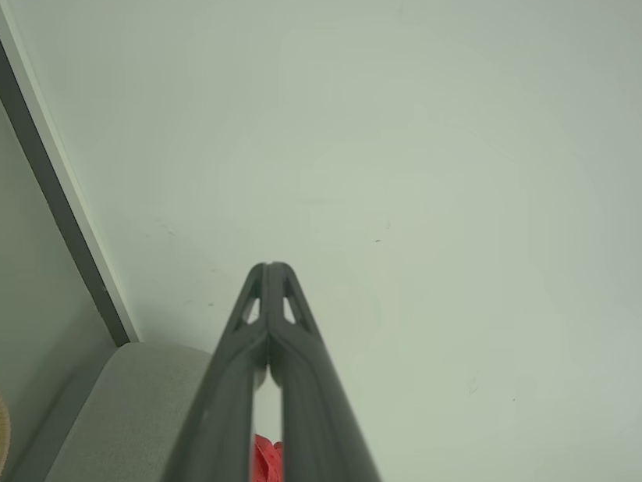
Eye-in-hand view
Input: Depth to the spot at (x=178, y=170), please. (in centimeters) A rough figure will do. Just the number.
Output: 63
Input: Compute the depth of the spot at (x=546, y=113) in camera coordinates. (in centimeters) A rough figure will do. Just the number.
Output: 62
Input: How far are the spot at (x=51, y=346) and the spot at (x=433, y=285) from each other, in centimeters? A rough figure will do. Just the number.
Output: 74
